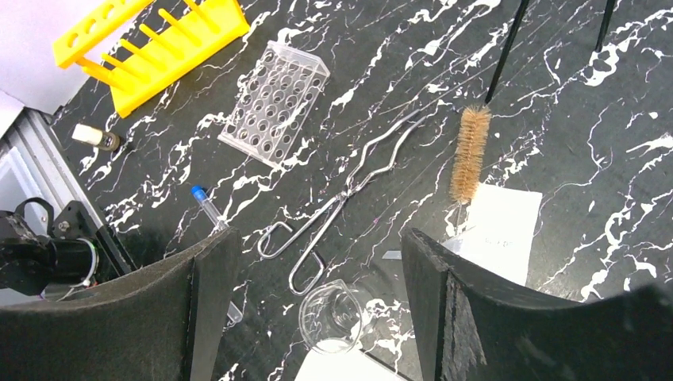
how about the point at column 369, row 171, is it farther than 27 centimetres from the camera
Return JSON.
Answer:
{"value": true}
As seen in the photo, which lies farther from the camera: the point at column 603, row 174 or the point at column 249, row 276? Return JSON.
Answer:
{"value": "point at column 249, row 276"}
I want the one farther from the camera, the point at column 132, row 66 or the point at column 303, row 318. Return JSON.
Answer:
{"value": "point at column 132, row 66"}
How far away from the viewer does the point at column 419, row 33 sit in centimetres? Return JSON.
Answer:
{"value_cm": 38.3}
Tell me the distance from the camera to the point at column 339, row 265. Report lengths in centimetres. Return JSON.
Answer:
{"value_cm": 36.5}
